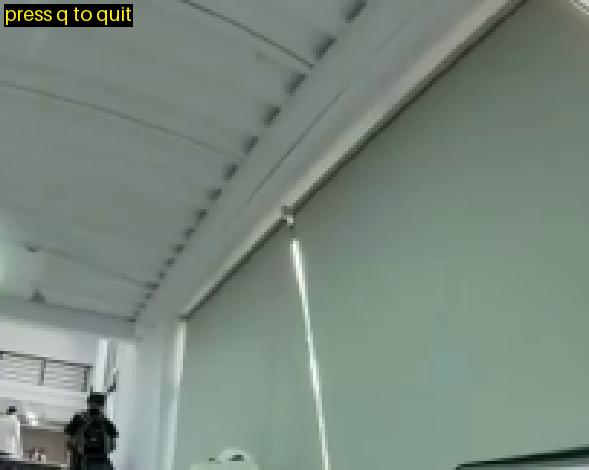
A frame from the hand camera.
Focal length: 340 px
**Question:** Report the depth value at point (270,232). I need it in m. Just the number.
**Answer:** 2.89

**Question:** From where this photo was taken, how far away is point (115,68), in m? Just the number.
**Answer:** 1.99

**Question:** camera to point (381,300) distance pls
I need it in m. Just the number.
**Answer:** 1.78

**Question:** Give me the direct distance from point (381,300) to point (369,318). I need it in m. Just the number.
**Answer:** 0.11

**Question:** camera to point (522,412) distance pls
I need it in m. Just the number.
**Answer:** 1.04

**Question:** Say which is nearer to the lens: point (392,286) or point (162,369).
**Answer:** point (392,286)

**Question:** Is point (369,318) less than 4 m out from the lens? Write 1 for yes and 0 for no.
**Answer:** 1

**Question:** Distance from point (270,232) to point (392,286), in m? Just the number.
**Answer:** 1.35

